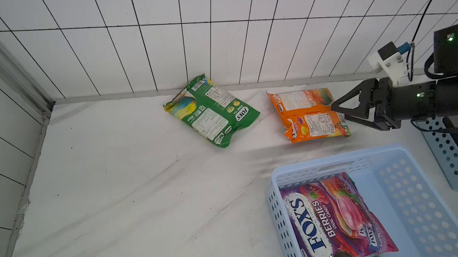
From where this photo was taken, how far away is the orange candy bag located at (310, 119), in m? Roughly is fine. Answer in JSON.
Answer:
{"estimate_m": 0.43}
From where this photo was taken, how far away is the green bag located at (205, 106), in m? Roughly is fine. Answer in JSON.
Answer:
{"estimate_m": 0.44}
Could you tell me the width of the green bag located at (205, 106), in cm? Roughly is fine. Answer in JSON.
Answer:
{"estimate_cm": 16}
